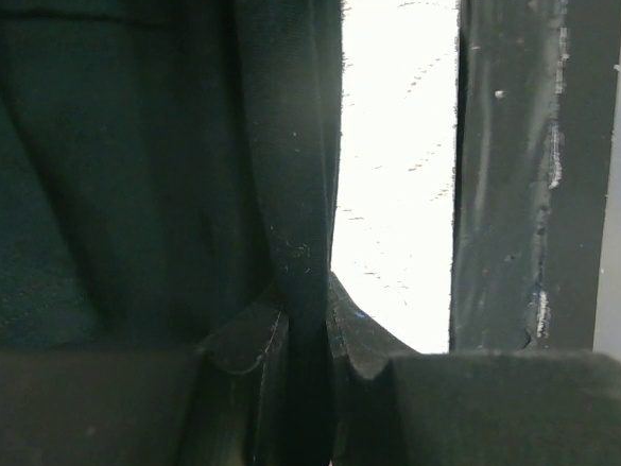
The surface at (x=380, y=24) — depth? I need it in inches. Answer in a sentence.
The camera sees the surface at (x=380, y=24) at a depth of 7.1 in.

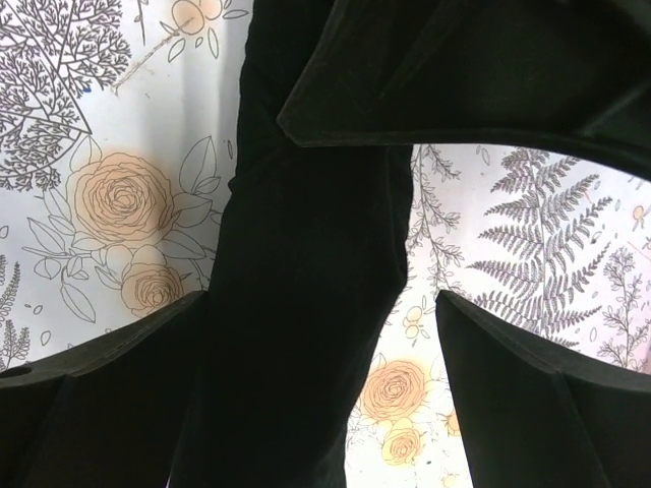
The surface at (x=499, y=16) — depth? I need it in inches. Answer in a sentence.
The camera sees the surface at (x=499, y=16) at a depth of 3.3 in.

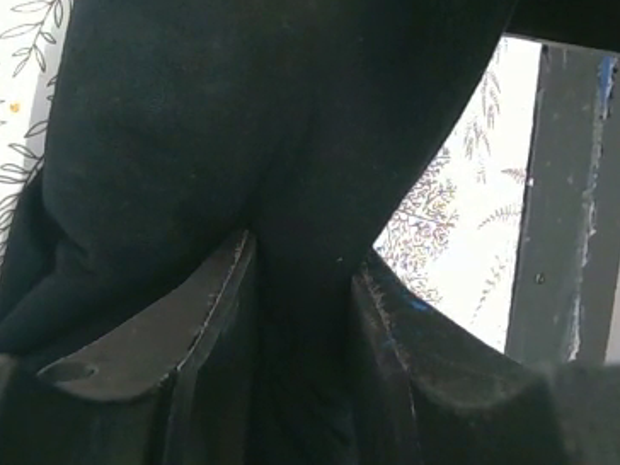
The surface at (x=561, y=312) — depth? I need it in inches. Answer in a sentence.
The camera sees the surface at (x=561, y=312) at a depth of 14.0 in.

